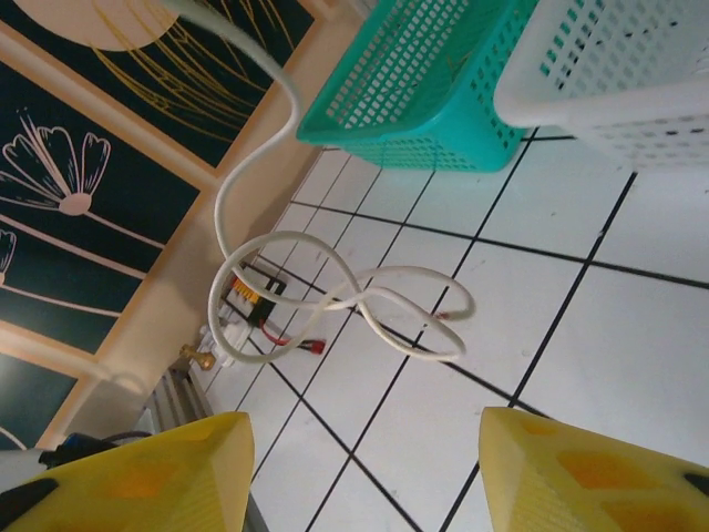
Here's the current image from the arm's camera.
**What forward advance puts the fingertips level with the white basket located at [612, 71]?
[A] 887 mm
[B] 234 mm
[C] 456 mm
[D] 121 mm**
[B]

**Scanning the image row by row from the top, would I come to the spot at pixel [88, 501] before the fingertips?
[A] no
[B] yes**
[A]

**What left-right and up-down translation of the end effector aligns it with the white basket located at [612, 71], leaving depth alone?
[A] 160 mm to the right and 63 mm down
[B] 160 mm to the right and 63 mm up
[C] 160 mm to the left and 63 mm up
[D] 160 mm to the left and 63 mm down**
[B]

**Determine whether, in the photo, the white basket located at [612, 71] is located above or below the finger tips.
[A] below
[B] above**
[B]

